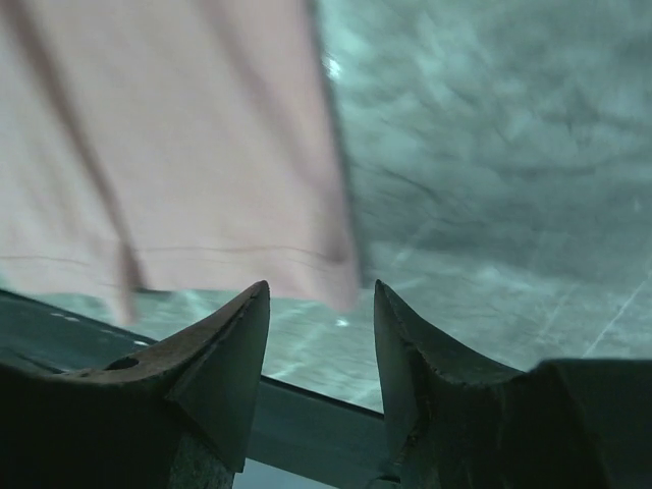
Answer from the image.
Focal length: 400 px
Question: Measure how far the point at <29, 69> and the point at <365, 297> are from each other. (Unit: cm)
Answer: About 17.5 cm, straight-line.

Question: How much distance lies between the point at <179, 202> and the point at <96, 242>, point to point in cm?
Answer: Looks like 7.0 cm.

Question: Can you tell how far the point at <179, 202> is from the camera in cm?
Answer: Roughly 18.7 cm from the viewpoint.

